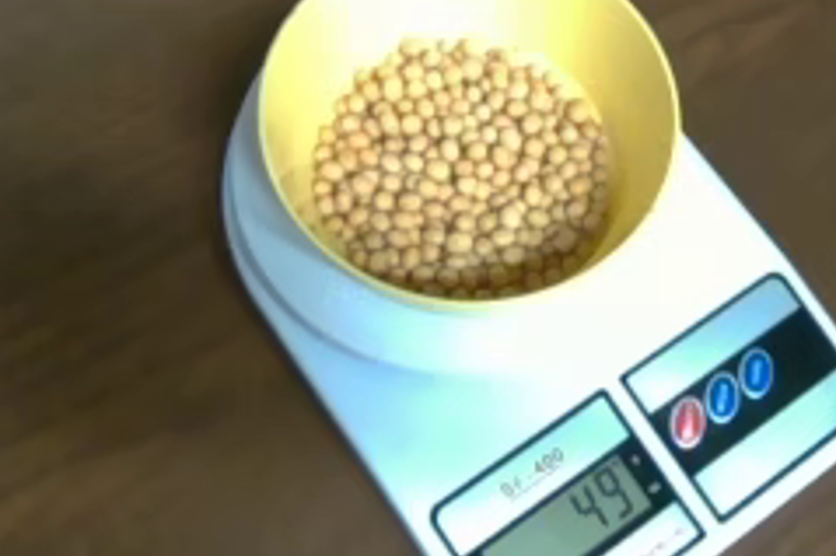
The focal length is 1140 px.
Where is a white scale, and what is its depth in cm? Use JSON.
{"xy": [589, 431], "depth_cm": 35.4}
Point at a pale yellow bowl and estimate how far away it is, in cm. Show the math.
Position in the image: (540, 12)
Opposite edges: (261, 114), (672, 148)
Apparent size = sqrt((672 - 261)^2 + (148 - 114)^2) = 412 px
True size: about 11.8 cm
Depth = focal length * true size / apparent size = 1140 * 11.8 / 412 = 32.7 cm
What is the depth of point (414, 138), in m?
0.355
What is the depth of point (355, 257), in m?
0.337
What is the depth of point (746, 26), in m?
0.445
